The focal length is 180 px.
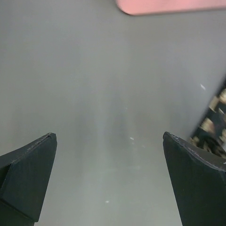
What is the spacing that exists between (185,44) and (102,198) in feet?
0.928

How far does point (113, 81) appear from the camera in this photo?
0.277m

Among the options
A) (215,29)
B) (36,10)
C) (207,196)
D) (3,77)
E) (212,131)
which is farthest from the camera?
(215,29)

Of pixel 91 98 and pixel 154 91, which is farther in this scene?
pixel 154 91

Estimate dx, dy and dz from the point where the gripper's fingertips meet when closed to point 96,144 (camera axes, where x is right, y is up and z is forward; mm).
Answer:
(-20, -25, 108)

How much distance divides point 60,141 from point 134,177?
0.117 metres

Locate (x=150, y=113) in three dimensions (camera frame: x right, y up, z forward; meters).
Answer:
(0.058, 0.000, 0.285)

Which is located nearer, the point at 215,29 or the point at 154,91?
the point at 154,91

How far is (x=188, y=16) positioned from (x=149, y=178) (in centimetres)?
29.0

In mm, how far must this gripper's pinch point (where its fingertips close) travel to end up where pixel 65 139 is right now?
117

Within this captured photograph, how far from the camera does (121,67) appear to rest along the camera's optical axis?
0.284 meters

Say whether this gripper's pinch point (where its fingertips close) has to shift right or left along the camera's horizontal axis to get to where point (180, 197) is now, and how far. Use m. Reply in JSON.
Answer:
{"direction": "right", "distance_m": 0.045}

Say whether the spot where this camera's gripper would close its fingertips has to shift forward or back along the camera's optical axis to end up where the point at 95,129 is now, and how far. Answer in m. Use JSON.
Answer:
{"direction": "forward", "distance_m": 0.111}

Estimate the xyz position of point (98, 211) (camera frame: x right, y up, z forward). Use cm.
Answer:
(-2.0, -13.2, 24.4)

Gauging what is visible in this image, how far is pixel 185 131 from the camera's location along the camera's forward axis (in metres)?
0.295

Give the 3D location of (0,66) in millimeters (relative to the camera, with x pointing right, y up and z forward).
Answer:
(-151, 62, 239)

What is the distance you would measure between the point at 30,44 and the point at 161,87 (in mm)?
206

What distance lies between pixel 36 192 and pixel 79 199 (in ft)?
0.485

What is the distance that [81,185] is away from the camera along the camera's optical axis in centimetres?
24.4

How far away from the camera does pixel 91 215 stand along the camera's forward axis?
0.241 m

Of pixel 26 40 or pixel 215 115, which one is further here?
pixel 215 115

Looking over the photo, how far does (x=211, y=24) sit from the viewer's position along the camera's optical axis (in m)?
0.343

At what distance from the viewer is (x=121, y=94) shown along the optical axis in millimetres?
277

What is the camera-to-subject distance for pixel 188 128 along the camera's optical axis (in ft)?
0.973

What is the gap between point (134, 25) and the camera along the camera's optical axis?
0.986 ft

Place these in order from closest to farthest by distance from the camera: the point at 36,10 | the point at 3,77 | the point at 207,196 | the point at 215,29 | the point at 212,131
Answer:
the point at 207,196 < the point at 3,77 < the point at 36,10 < the point at 212,131 < the point at 215,29

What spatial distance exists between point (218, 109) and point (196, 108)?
3.6 centimetres
